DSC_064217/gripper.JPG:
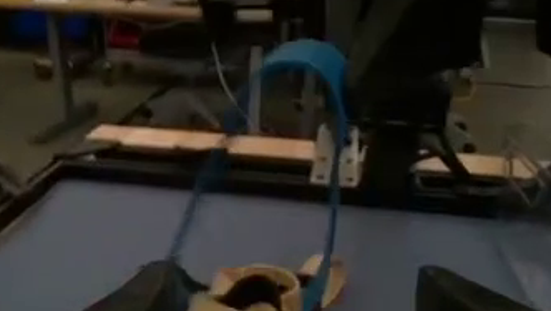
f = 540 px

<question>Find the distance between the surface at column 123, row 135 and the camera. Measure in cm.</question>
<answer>72.0 centimeters.</answer>
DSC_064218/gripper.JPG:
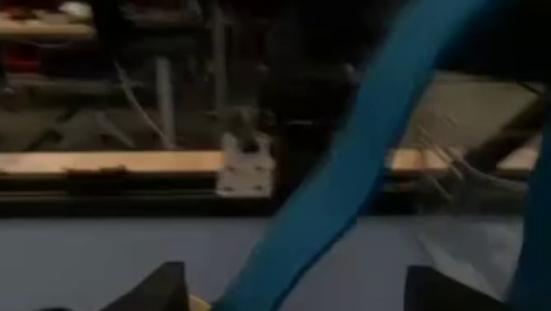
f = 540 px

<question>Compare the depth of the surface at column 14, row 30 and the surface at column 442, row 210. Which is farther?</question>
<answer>The surface at column 14, row 30.</answer>
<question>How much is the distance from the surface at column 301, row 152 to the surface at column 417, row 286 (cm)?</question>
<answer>40.6 centimeters.</answer>
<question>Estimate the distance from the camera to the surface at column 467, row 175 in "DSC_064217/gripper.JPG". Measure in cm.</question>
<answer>57.6 centimeters.</answer>
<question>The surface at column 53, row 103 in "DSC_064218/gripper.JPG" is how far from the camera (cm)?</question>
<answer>358.6 centimeters.</answer>
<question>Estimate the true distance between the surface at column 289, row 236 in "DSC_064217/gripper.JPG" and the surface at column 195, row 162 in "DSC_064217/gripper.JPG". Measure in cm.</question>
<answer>17.6 centimeters.</answer>
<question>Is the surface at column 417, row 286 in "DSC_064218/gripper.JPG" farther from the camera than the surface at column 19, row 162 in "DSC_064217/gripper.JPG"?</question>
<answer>No.</answer>
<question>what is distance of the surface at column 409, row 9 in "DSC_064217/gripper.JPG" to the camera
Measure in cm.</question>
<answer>17.9 centimeters.</answer>
